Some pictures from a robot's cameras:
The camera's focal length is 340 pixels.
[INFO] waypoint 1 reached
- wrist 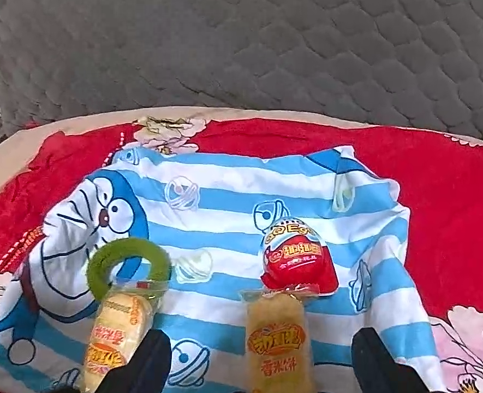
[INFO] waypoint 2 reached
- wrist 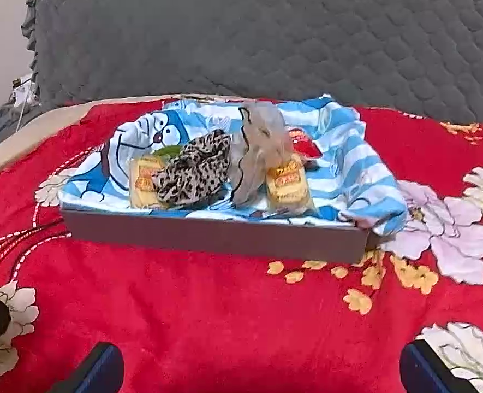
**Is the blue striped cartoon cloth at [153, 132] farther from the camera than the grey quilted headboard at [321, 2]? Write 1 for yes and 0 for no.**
0

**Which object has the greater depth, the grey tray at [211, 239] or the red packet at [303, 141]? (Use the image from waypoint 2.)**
The red packet

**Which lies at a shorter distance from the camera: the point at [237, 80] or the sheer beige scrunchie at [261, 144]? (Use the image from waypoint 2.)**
The sheer beige scrunchie at [261, 144]

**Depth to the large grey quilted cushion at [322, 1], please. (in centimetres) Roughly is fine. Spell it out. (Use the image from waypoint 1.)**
Forty-one centimetres

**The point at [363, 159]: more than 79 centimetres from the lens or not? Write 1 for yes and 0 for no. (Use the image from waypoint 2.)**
0

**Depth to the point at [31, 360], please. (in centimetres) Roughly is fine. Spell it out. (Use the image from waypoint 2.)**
Twenty centimetres

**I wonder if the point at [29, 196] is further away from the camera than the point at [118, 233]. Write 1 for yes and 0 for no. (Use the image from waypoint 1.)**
1

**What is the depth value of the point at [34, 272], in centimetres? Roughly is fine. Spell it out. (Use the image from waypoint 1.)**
Twenty-five centimetres

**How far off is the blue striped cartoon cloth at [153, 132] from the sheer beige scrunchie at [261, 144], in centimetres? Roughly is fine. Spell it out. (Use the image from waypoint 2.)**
Twenty-three centimetres

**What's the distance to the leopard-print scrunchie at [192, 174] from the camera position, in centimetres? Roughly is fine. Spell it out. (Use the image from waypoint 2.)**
Thirty-four centimetres

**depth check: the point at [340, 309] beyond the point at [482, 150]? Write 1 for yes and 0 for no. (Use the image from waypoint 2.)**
0

